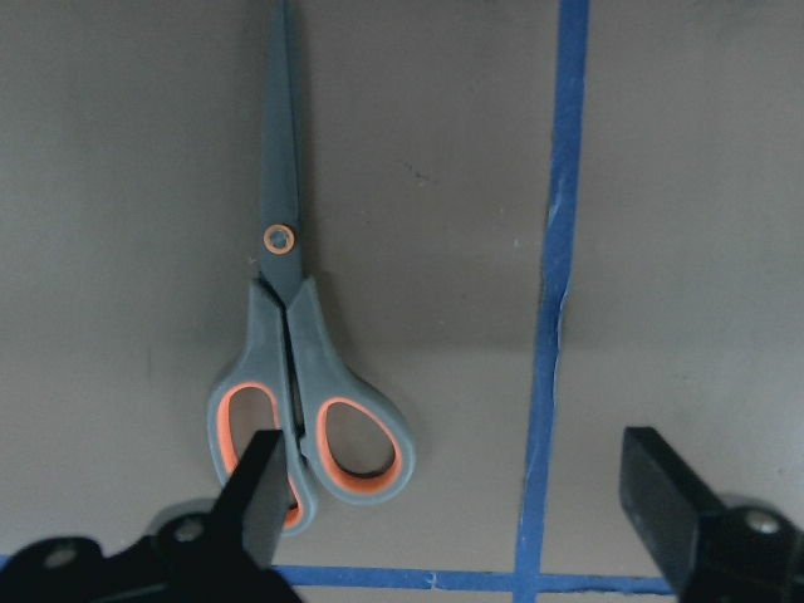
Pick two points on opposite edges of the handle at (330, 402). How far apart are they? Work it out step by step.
True span ≈ 7.3 cm
Edges: (291, 343), (392, 496)
Span in the image = sqrt((392 - 291)^2 + (496 - 343)^2) = 183 px
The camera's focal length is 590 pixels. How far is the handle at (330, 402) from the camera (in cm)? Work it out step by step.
Depth = focal length * true span / span in the image = 590 * 7.3 / 183 = 23.5 cm
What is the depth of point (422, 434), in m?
0.233
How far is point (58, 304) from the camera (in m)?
0.225
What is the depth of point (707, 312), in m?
0.217
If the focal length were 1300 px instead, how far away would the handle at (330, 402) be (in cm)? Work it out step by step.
Depth = focal length * true span / span in the image = 1300 * 7.3 / 183 = 51.9 cm
